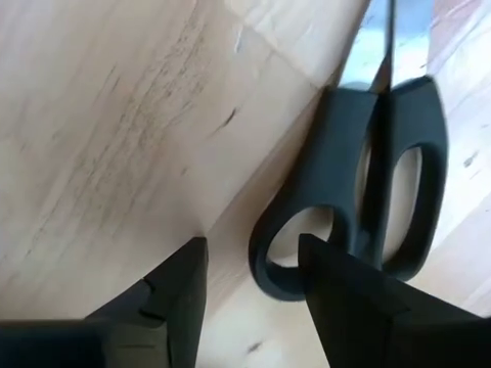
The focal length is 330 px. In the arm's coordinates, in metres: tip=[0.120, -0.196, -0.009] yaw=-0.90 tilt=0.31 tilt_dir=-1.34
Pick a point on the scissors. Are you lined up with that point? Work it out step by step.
Scissors: pixel (381, 108)
Spot straight below the gripper: (249, 245)
Offset right in the picture ≈ 0.035 m
Offset up in the picture ≈ 0.045 m
Picture right, in the arm's axes = (cos(yaw), sin(yaw)) = (cos(-0.90), sin(-0.90)) = (0.622, -0.783)
Picture up, in the arm's axes = (-sin(yaw), cos(yaw)) = (0.783, 0.622)
Move = offset right * picture right + offset up * picture up = 0.035 * (0.622, -0.783) + 0.045 * (0.783, 0.622) = (0.057, 0.001) m
Target = tip + move = (0.120, -0.196) + (0.057, 0.001) = (0.177, -0.195) m
Length of the move = sqrt(0.057^2 + 0.001^2) = 0.057 m
Lined up (within 0.02 m)? 0.057 >= 0.02, so no
